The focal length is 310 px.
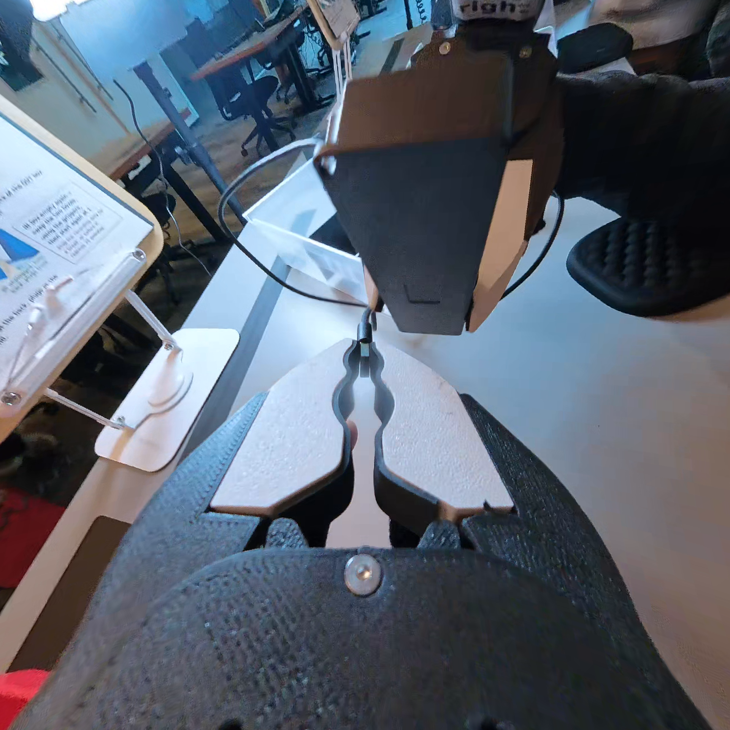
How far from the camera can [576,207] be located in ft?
1.294

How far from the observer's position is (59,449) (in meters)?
1.630

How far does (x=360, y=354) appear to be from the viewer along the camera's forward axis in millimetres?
130

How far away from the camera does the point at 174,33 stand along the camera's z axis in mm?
511

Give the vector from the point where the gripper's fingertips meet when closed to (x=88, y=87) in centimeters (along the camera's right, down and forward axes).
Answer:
(-339.4, -339.9, 361.9)

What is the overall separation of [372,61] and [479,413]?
1665mm

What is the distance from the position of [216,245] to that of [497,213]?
2667mm

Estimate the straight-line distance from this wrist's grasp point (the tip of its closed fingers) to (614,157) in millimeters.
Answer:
268

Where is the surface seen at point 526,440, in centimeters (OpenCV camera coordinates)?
(14.0, 6.6, 26.6)

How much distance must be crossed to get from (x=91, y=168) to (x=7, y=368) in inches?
9.62

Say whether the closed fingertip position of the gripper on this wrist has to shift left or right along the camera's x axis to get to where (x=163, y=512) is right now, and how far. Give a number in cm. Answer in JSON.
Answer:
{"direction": "left", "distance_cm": 4.1}

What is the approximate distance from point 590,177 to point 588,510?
0.867ft

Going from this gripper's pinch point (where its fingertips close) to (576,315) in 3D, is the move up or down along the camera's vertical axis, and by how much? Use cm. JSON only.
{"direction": "up", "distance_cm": 4.1}

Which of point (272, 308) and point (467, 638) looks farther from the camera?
point (272, 308)

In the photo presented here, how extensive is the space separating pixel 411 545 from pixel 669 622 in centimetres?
16.0

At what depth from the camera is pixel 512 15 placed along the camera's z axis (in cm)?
14.7

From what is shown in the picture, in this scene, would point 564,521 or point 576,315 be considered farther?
point 576,315

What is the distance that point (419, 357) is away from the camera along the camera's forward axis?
0.349 m

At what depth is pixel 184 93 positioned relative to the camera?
4901 mm

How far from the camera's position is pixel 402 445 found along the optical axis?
7.8 cm

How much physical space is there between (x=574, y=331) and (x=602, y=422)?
0.315 feet

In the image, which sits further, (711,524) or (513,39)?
(711,524)

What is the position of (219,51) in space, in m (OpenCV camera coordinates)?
(-1.328, -2.862, 2.796)

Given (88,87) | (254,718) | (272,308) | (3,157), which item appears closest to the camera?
(254,718)

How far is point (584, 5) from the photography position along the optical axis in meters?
0.791

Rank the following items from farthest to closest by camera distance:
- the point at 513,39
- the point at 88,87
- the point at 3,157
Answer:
the point at 88,87 → the point at 3,157 → the point at 513,39

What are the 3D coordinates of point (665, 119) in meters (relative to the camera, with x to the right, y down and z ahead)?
(0.221, -0.181, 0.226)
